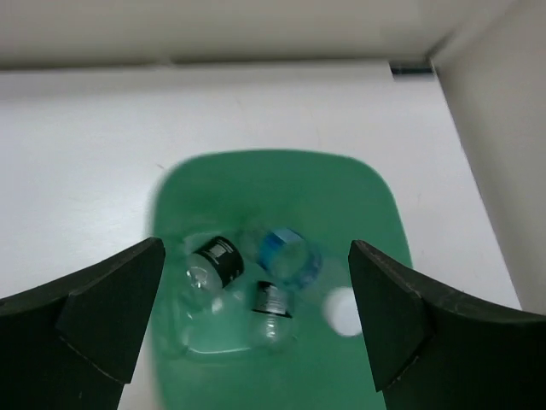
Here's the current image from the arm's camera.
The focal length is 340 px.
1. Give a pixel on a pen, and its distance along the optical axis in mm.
I can't spot any pen.
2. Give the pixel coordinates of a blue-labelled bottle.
(286, 254)
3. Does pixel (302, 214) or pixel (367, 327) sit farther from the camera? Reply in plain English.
I think pixel (302, 214).
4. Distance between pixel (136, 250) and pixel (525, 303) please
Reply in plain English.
Just about 757mm.
